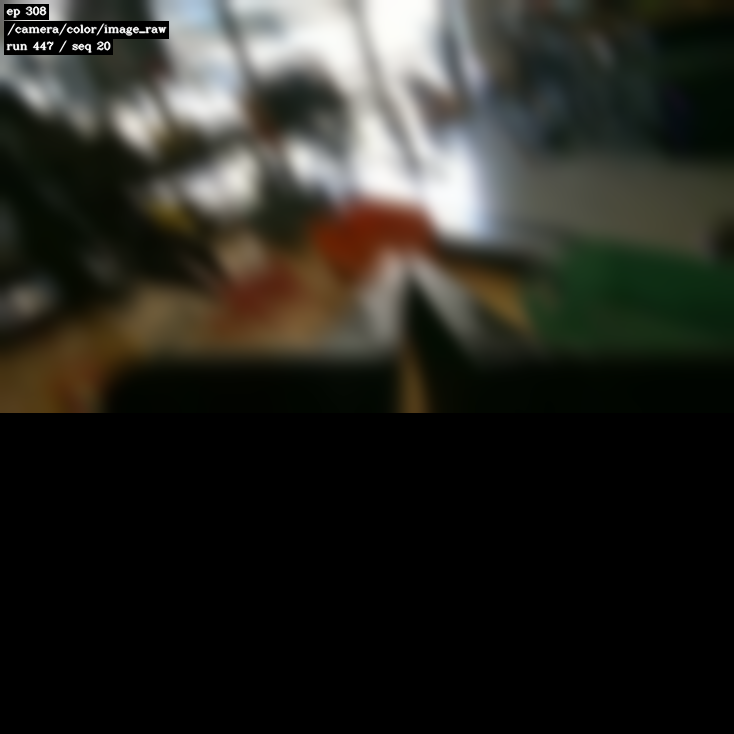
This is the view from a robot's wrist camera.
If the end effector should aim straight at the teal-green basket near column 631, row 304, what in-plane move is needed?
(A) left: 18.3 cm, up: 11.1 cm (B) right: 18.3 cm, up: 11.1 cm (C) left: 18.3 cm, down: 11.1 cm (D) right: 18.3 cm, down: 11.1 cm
(D) right: 18.3 cm, down: 11.1 cm
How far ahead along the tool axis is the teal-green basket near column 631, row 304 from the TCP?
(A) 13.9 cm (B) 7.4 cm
(A) 13.9 cm
